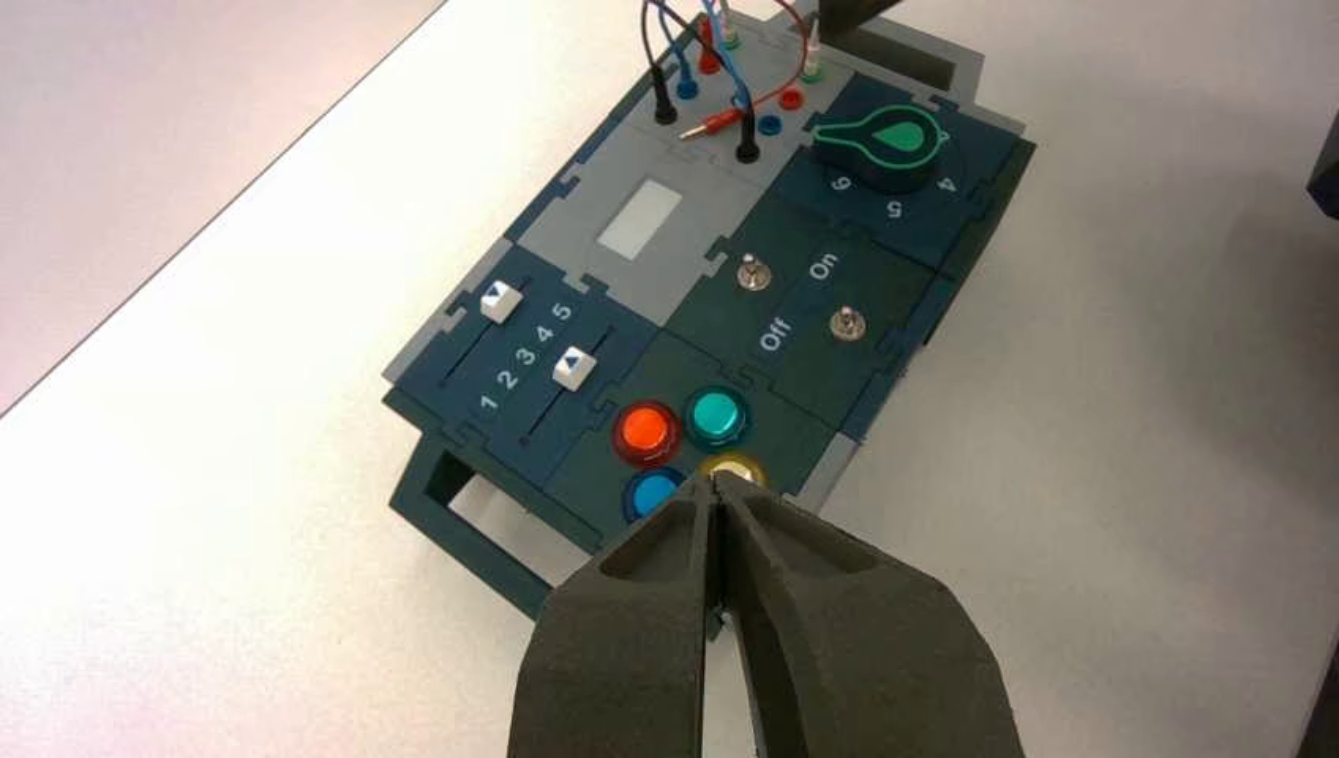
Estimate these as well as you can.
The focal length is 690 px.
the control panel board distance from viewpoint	34.7 cm.
